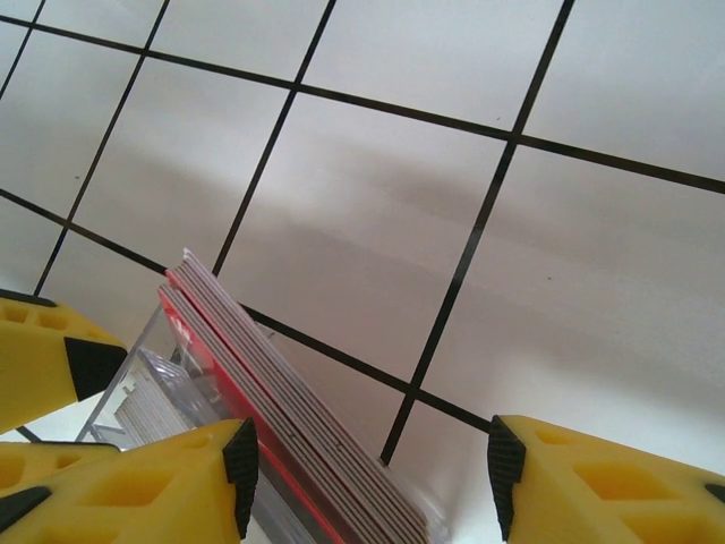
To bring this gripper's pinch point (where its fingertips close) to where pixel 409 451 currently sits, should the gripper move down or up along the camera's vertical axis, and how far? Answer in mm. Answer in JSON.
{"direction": "down", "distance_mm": 27}

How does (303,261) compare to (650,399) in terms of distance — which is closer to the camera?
(650,399)

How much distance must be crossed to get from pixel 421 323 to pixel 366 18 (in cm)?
13.5

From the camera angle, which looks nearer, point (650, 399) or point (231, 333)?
point (231, 333)

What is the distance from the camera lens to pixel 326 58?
198 mm

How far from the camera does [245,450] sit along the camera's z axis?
8.6 centimetres

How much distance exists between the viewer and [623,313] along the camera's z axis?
14.3cm

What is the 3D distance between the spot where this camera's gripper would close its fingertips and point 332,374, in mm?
80

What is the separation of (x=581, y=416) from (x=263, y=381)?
0.343 feet

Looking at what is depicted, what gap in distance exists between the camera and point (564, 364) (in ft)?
0.48

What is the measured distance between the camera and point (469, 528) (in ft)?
0.48

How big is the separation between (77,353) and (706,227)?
0.722 feet

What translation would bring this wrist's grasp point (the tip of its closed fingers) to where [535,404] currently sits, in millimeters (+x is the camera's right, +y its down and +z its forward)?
(55, 8, 54)

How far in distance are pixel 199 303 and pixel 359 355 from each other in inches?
3.10

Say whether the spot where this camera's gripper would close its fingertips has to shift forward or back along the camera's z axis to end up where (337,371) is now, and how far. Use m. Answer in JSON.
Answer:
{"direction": "forward", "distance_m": 0.078}

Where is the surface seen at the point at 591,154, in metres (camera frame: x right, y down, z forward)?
(0.080, -0.042, 0.155)

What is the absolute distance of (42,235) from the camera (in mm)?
238

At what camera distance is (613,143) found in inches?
6.02

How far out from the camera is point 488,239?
16.1 cm

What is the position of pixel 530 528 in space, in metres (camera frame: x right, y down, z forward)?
(0.027, 0.041, 0.072)

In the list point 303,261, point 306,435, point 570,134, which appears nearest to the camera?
point 306,435

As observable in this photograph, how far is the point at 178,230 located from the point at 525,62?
0.537 feet

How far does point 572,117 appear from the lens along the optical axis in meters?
0.16

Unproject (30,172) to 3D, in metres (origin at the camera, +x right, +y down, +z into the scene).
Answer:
(-0.187, -0.059, 0.250)

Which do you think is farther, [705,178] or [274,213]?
[274,213]

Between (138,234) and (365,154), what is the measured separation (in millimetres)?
118

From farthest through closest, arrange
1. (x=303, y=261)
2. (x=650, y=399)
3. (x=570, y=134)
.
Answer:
1. (x=303, y=261)
2. (x=570, y=134)
3. (x=650, y=399)
